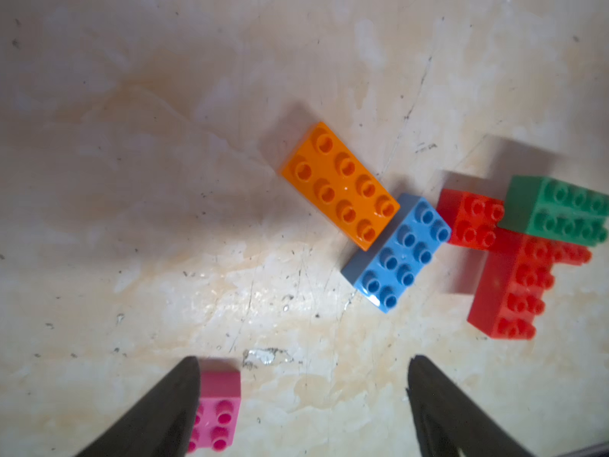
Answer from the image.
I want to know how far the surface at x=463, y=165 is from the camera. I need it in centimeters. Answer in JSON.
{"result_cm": 17.4}

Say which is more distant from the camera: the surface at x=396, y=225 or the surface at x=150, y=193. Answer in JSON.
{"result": "surface at x=396, y=225"}

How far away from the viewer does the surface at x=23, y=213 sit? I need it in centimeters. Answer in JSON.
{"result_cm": 11.7}

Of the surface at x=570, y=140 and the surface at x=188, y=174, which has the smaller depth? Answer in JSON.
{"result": "surface at x=188, y=174"}

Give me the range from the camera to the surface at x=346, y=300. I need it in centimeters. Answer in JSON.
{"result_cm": 17.2}

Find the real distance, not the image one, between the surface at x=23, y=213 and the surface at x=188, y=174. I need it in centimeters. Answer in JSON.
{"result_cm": 7.5}

